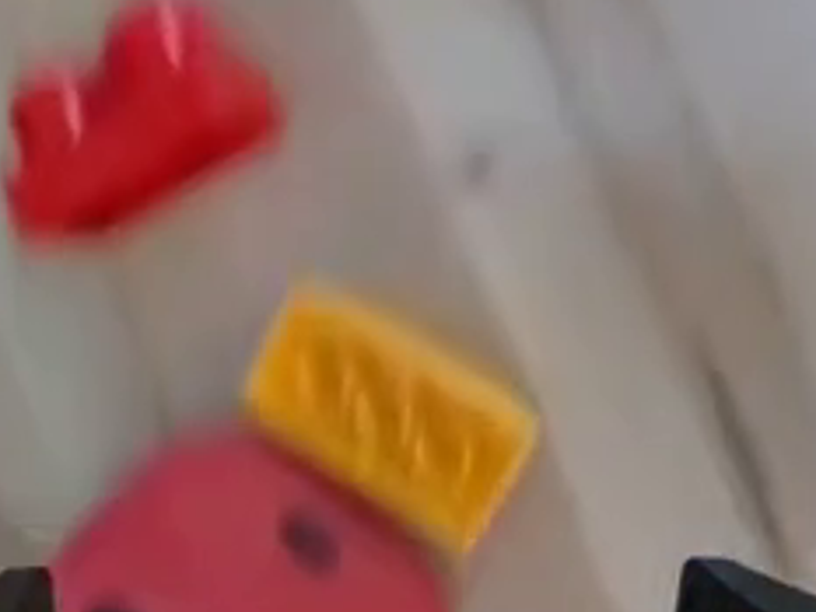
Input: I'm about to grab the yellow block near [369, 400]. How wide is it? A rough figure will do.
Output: About 4 centimeters.
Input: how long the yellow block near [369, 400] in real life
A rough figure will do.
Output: About 7 centimeters.
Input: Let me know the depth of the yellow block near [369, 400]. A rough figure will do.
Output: About 26 centimeters.
